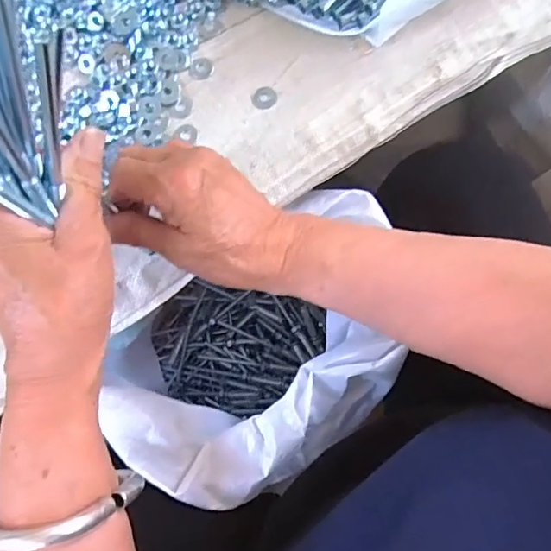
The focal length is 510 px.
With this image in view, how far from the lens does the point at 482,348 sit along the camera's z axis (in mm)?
289

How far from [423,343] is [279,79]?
0.785ft

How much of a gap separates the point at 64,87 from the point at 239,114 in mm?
141

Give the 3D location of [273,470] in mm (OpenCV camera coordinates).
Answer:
(-2, 164, 425)

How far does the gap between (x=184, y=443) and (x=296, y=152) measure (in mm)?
256

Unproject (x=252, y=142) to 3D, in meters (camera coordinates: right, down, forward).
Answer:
(-0.018, -0.104, 0.396)

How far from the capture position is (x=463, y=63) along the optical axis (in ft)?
1.346

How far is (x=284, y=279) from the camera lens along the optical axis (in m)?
0.306

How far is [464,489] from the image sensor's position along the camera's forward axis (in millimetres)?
256

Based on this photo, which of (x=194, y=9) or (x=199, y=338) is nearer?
(x=194, y=9)

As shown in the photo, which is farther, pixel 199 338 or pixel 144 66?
pixel 199 338

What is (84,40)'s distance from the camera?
0.410 meters

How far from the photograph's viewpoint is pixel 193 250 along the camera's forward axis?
0.297 metres

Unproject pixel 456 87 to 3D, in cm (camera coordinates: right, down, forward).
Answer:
(14.7, -15.3, 41.2)

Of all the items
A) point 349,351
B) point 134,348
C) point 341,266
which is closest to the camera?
point 341,266

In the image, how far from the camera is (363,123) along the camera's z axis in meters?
0.396

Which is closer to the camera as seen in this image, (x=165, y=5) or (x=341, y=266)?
(x=341, y=266)

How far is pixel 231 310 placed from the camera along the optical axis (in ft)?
2.410

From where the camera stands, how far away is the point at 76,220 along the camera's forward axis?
243mm

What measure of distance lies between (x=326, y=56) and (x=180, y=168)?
195 millimetres

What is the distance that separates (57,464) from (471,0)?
0.450 meters

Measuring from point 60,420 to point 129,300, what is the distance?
0.497 feet

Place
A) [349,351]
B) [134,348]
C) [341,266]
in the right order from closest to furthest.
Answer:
[341,266]
[349,351]
[134,348]
